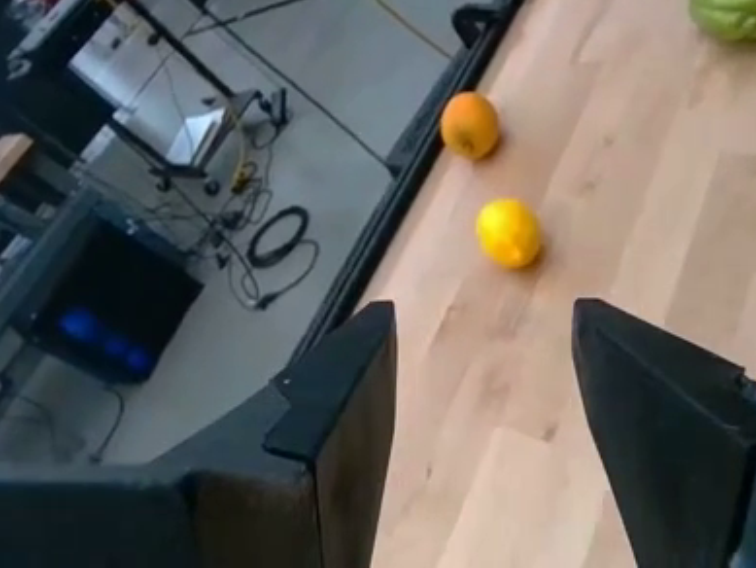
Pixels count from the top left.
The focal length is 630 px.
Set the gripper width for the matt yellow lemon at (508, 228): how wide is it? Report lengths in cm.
Roughly 5.8 centimetres
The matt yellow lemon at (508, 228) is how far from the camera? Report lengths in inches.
Roughly 20.1 inches
